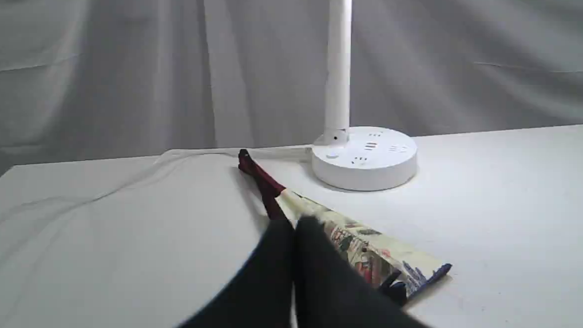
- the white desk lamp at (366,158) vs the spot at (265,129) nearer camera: The white desk lamp at (366,158)
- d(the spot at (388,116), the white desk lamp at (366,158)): 946 mm
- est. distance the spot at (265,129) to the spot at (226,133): 131 mm
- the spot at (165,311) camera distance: 409 mm
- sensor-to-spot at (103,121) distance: 1457 mm
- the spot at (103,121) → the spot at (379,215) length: 1196 mm
